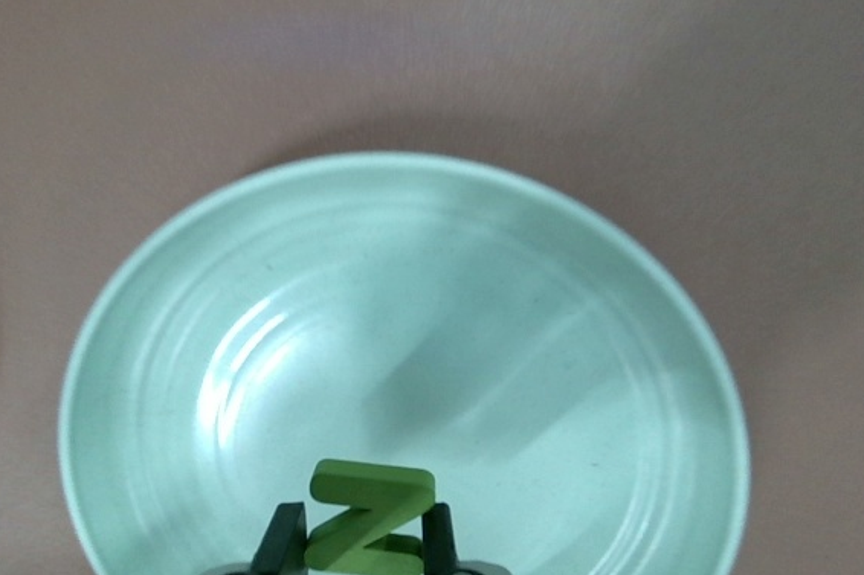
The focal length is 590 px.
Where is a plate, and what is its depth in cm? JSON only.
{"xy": [437, 314], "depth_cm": 17.4}
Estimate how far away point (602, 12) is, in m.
0.147
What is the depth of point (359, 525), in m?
0.144
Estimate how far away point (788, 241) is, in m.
0.160
